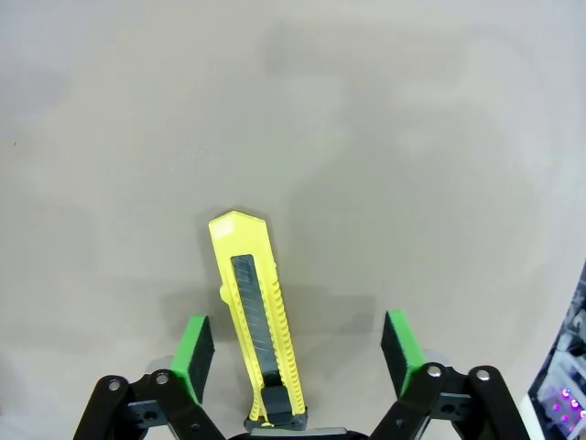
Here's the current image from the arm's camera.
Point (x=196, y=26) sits 10.8 centimeters from the camera.
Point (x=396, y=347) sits 12.4 centimeters from the camera.
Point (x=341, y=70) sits 11.8 centimeters from the camera.
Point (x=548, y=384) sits 146.8 centimeters from the camera.
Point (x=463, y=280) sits 15.6 centimeters from the camera.
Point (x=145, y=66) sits 11.2 centimeters from the camera.
